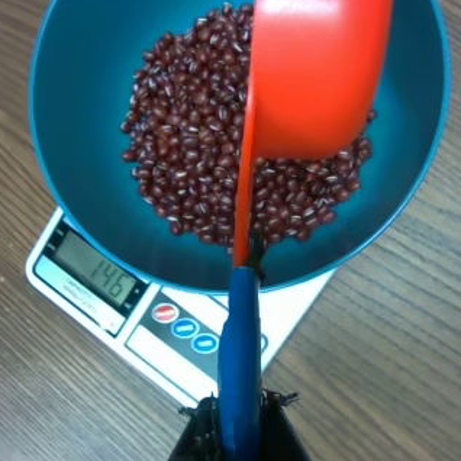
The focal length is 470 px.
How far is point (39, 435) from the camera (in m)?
0.292
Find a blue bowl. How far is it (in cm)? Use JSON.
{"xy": [100, 29], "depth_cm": 21.8}
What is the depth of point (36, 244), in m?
0.280
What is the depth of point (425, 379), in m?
0.263
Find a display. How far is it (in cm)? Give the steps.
Pixel: (113, 283)
Endpoints: (60, 244), (128, 295)
Size in the image = √((128 - 60)² + (295 - 244)²) = 85 px
Actual size ≈ 5.1 cm
Depth = focal length · actual size / size in the image = 470 · 5.1 / 85 = 28.2 cm
